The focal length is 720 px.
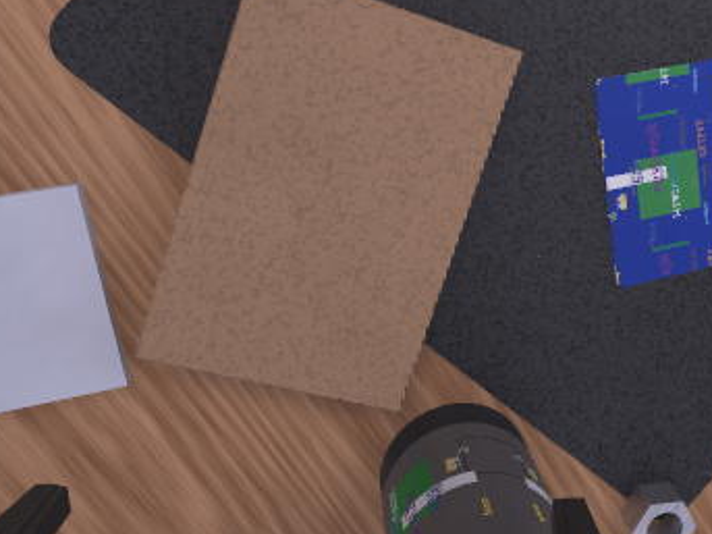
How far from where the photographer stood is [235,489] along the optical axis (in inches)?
12.09

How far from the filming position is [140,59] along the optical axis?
25.2 cm

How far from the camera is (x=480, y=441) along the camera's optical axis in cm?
27.4

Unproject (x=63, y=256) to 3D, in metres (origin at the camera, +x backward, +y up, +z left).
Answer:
(-0.268, 0.006, 0.096)

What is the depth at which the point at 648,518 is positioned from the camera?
307mm

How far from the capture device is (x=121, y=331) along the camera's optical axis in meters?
0.28

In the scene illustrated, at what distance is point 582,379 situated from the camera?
0.30m

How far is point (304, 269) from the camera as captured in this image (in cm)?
25.0

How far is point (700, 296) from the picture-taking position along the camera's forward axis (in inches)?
11.42
